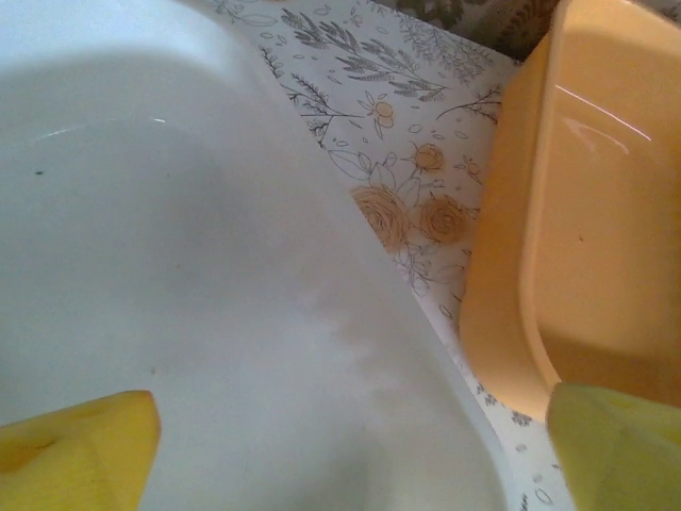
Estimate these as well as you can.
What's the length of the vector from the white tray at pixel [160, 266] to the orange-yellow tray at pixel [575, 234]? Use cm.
approximately 23.1 centimetres
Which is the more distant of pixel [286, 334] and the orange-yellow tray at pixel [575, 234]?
the orange-yellow tray at pixel [575, 234]
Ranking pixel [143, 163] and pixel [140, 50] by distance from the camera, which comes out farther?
pixel [143, 163]
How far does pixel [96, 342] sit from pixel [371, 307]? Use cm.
approximately 11.7 centimetres
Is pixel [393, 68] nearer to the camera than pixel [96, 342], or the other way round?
pixel [96, 342]
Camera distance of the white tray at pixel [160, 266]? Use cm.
approximately 17.9 centimetres
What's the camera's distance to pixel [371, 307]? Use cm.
approximately 19.8 centimetres
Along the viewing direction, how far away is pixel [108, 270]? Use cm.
approximately 17.2 centimetres
